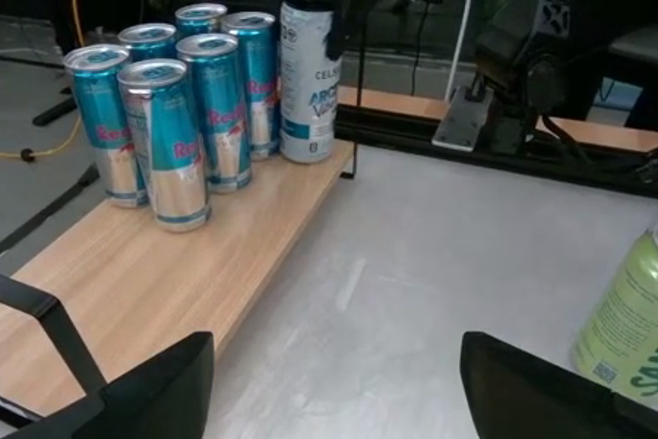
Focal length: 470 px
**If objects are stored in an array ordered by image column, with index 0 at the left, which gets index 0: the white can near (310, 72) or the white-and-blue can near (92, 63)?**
The white-and-blue can

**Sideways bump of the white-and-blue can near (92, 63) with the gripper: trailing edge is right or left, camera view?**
Right

